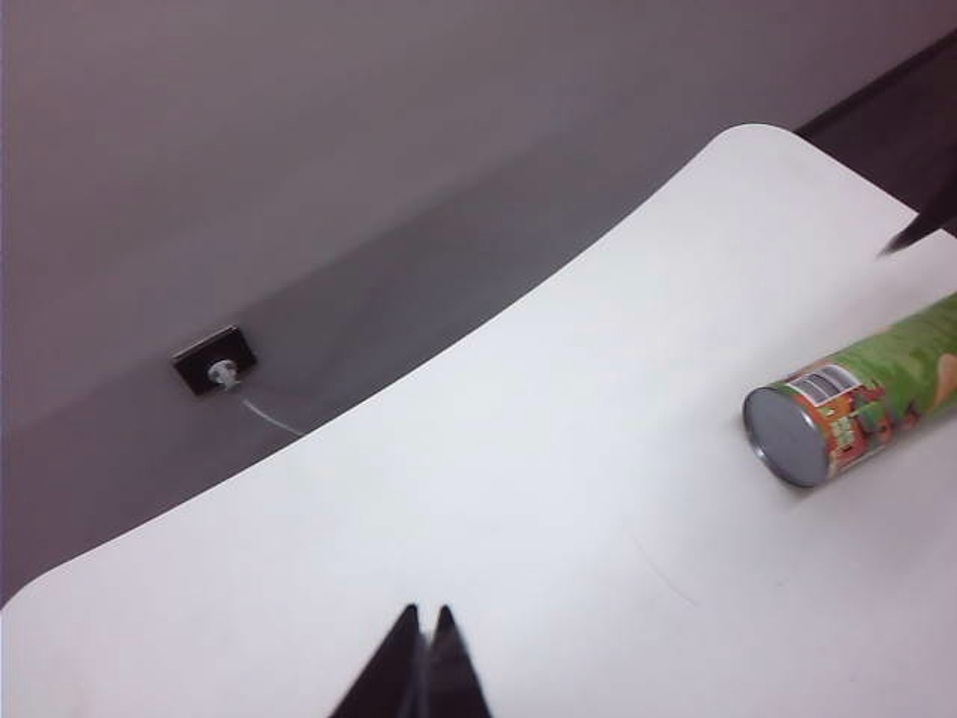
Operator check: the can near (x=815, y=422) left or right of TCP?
Right.
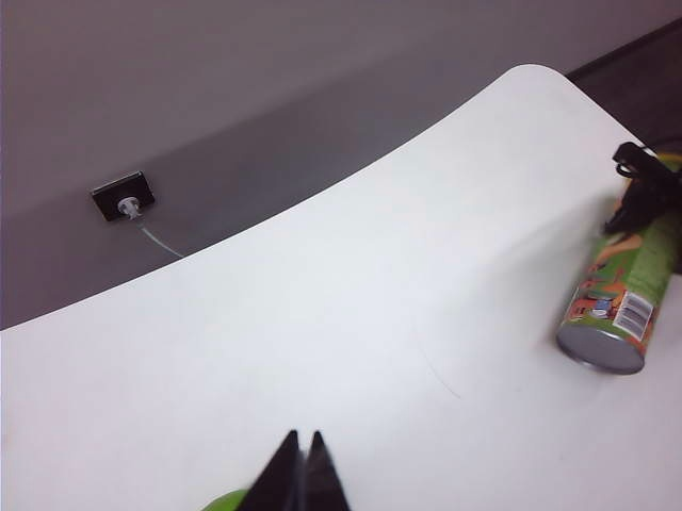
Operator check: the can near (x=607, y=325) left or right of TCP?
Right.
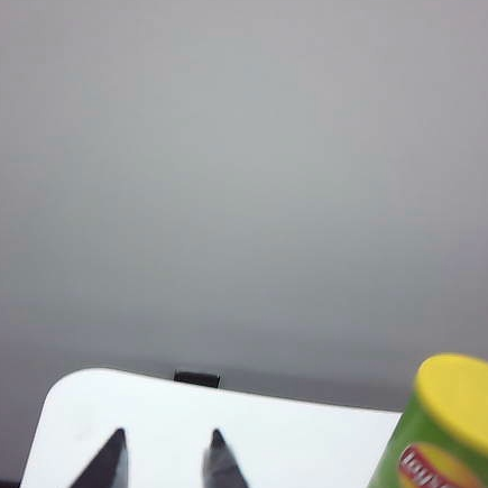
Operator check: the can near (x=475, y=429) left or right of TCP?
Right.
